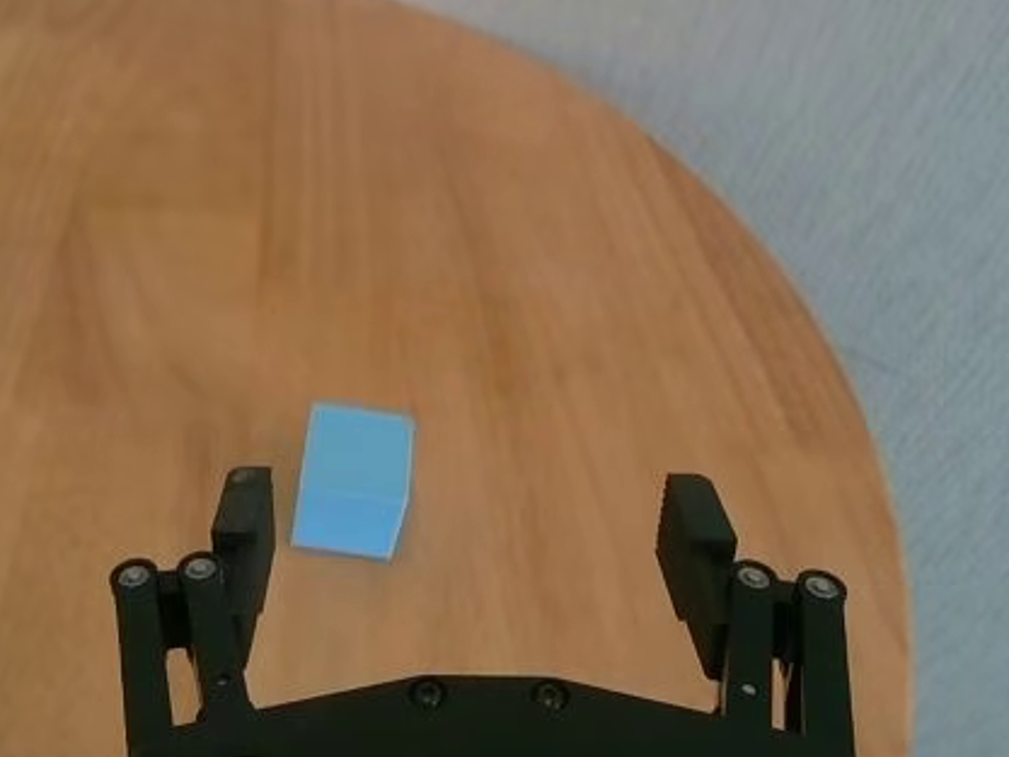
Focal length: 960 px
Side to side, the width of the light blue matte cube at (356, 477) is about 3 cm.
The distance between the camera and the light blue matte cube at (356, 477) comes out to 26 cm.
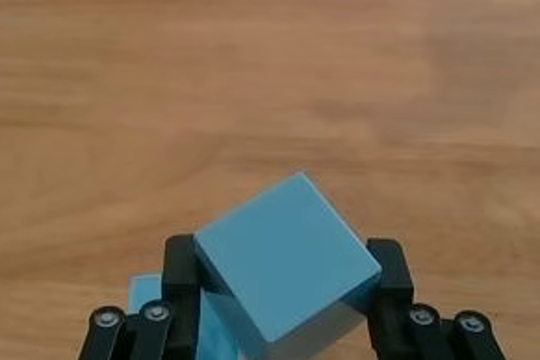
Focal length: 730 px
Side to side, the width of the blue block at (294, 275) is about 4 cm.
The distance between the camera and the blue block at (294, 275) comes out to 16 cm.
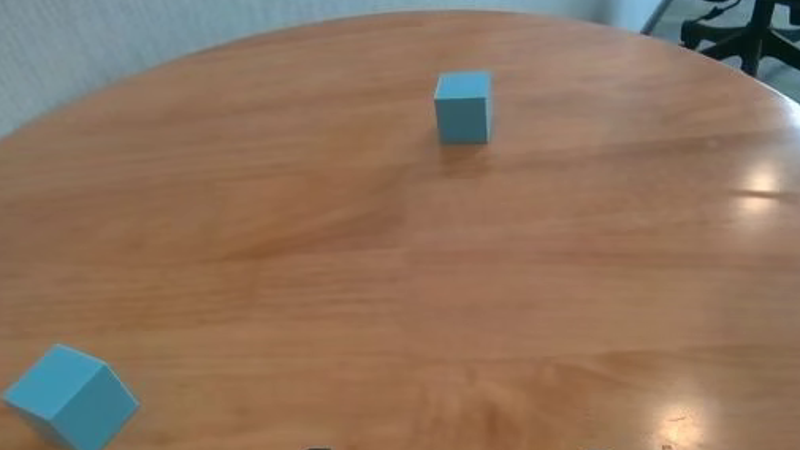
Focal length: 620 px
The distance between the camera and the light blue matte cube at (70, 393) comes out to 23 cm.
